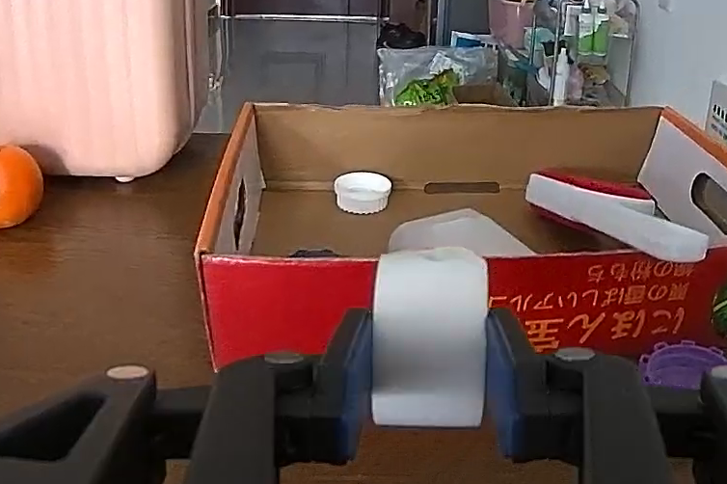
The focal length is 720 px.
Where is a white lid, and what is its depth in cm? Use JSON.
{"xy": [363, 190], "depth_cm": 51.6}
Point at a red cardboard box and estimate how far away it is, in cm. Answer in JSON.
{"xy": [587, 290], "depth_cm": 33.8}
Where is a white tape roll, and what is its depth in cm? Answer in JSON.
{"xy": [432, 295], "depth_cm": 14.2}
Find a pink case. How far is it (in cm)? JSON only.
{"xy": [94, 68], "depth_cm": 48.5}
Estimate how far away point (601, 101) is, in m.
2.119
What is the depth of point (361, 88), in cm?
344.5
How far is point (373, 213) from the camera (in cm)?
51.3
